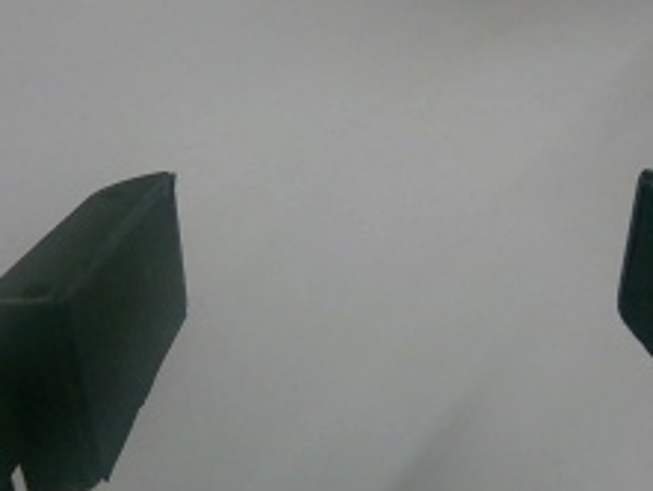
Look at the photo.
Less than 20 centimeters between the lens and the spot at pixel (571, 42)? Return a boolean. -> False
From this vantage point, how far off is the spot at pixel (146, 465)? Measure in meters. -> 0.163 meters.
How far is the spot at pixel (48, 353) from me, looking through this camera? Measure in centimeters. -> 7.4 centimeters.
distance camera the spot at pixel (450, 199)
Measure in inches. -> 8.9 inches.
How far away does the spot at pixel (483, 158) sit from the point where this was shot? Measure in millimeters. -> 240 millimeters.
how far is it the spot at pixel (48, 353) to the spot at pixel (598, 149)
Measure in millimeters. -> 226 millimeters.
